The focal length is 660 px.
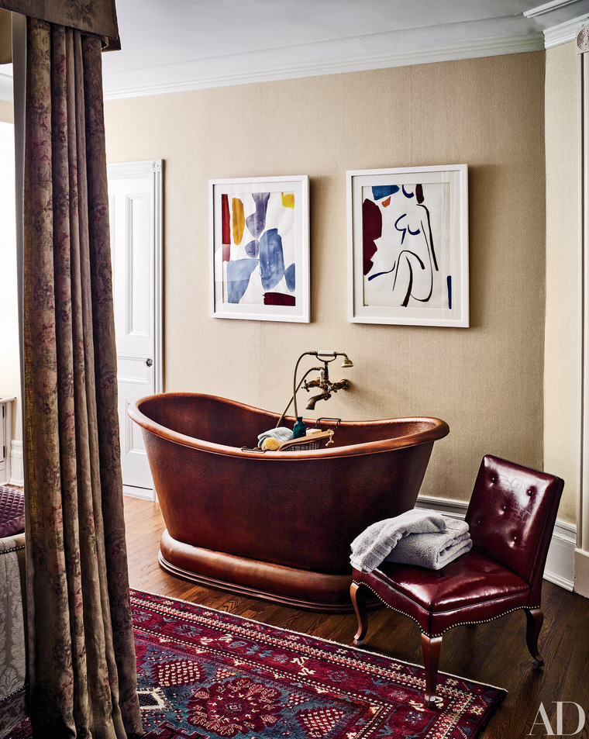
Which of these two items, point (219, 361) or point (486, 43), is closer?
point (486, 43)

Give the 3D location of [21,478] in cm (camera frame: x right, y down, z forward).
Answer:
(-196, 78, 471)

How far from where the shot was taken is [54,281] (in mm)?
1838

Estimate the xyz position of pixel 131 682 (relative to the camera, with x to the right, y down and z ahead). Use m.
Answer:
(-0.50, 0.97, 2.03)

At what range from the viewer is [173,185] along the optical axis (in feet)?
14.2

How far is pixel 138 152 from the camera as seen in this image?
4422 mm

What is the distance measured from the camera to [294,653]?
258 centimetres

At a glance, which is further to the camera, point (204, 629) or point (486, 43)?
point (486, 43)

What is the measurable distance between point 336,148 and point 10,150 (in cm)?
239

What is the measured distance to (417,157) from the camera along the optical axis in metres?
3.58

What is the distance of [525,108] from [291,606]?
106 inches

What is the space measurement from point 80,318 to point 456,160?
93.6 inches

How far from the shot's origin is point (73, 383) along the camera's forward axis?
1859 mm

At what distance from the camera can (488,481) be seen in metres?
2.72

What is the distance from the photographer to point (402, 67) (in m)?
3.56

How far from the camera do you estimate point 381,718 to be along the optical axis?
2.18 m

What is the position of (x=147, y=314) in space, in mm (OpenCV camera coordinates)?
(-1006, -377, 4500)

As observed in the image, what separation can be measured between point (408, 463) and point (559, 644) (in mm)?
928

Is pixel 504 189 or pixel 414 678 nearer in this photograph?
pixel 414 678

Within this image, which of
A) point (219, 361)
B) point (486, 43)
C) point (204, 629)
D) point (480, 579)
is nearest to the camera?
point (480, 579)

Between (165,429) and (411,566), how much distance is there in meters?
1.37

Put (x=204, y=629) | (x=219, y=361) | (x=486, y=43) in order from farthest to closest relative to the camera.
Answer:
(x=219, y=361)
(x=486, y=43)
(x=204, y=629)

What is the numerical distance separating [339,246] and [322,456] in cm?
152
